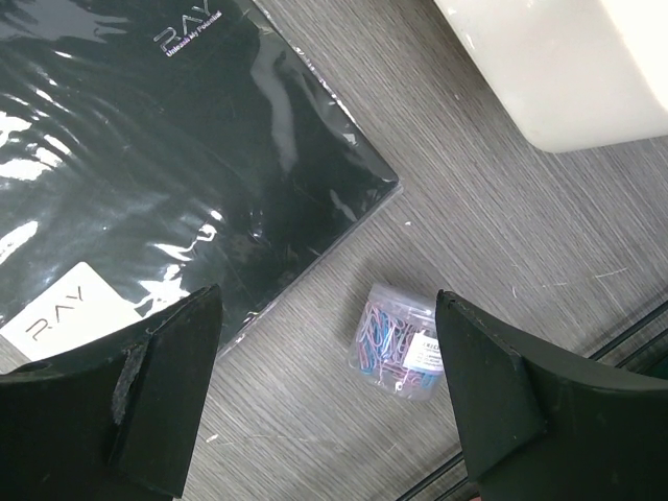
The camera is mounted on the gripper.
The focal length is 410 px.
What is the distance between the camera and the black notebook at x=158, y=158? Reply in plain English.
The black notebook at x=158, y=158 appears at a camera distance of 241mm.

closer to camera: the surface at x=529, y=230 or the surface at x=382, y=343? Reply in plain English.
Looking at the surface at x=529, y=230 and the surface at x=382, y=343, what sits nearer the lens is the surface at x=382, y=343.

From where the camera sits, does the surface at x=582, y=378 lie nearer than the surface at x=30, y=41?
Yes.

